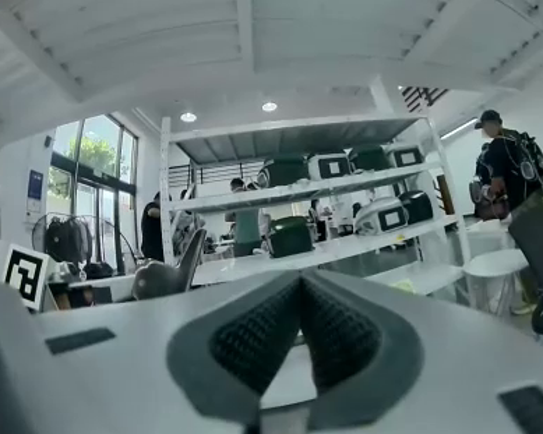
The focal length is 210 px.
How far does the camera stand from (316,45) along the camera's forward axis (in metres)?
1.645

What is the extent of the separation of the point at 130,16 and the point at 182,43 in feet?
1.724

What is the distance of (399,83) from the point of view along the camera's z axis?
192.5 cm

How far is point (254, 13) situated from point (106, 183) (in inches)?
228.60

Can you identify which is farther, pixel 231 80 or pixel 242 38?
pixel 231 80

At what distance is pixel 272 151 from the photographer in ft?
5.784

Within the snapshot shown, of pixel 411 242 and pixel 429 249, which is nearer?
pixel 429 249

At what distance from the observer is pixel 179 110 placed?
15.420ft

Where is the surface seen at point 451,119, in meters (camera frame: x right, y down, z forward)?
(4.093, -2.029, 3.381)

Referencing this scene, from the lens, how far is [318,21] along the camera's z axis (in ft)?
4.383

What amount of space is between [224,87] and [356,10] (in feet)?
4.901

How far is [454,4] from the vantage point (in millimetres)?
843

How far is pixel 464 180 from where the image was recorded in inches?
160.35

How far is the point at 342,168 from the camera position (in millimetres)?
1394

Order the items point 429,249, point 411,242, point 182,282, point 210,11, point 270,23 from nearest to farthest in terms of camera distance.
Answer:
point 182,282
point 210,11
point 270,23
point 429,249
point 411,242

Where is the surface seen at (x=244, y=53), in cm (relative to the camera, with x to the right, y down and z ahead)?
(-27.6, -139.9, 148.5)

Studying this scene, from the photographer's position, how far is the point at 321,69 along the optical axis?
1.853 meters

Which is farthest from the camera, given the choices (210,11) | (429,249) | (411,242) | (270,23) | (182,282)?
(411,242)

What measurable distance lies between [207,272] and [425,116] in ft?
6.350

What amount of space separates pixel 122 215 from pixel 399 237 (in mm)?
6870

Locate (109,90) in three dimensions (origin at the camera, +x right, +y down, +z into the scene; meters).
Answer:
(-1.814, -1.240, 1.744)

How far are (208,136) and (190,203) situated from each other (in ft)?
1.410
